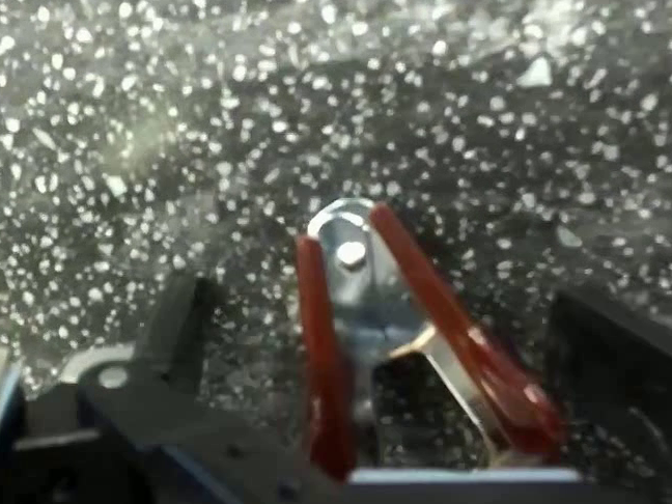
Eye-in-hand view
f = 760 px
Prompt: What is the distance between the camera and the surface at <248, 436>?
Response: 0.095m

Prompt: Does the surface at <644, 407> appear deeper in the image than the little brown stapler located at <382, 313>? (Y/N)
Response: N

Prompt: Work out how far the surface at <123, 169> is from the camera's viewpoint.
Response: 0.146m

Prompt: Find the depth of the surface at <324, 333>.
Response: 0.145m

Prompt: What distance is the surface at <567, 291> from the camera at?
Response: 0.154m

Prompt: The surface at <232, 253> — depth?
Response: 0.154m

Prompt: From the camera's point of view, is the surface at <518, 340> more than 0.076m away? (Y/N)
Response: Y

